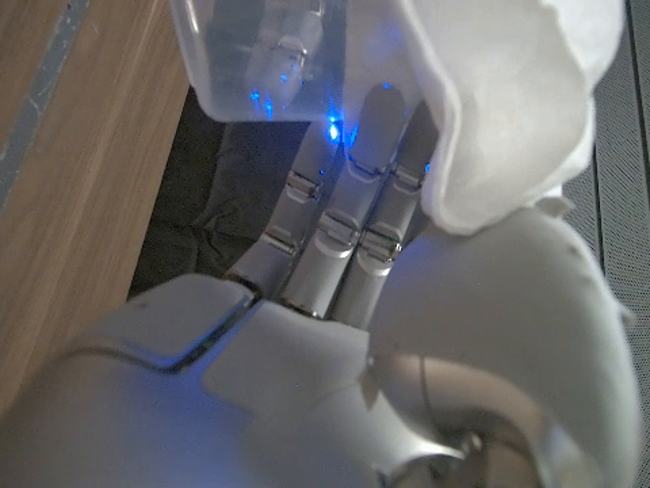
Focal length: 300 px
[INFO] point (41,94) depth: 272 mm.
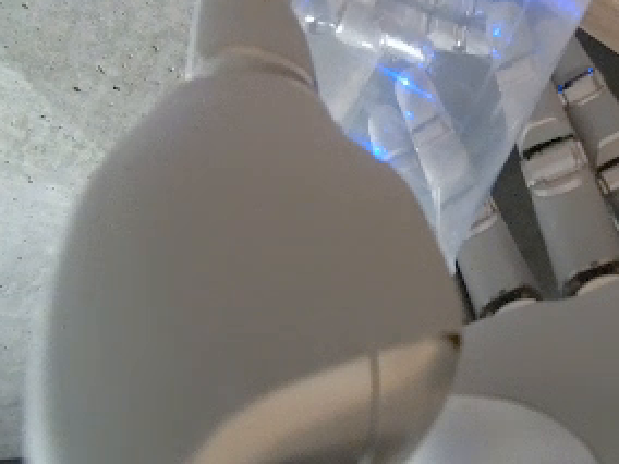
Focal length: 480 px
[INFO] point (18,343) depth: 1247 mm.
